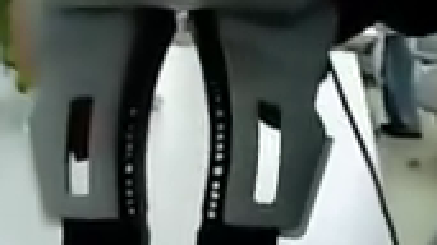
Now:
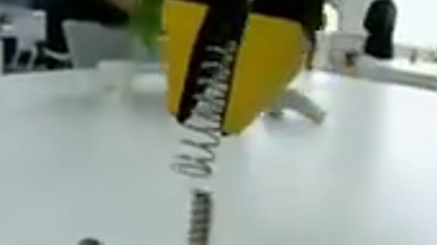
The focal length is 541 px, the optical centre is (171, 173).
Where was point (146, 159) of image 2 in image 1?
out of view
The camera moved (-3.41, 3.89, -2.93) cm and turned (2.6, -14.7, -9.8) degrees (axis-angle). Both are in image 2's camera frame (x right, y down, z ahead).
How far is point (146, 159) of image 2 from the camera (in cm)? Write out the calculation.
In image 1: out of view, so can't triangulate
Estimated depth: about 63.2 cm
